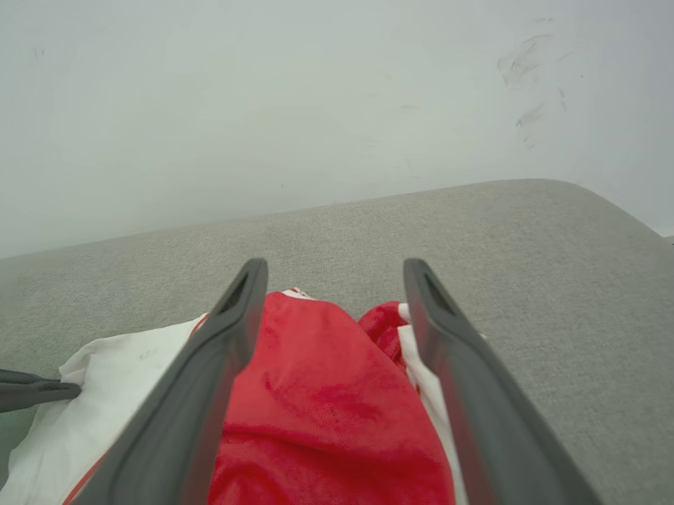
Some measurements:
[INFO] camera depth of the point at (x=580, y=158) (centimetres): 61.6
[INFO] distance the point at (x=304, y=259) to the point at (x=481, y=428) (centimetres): 28.9
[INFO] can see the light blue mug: no
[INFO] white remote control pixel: no white remote control visible
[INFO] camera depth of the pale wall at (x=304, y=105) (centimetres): 54.7
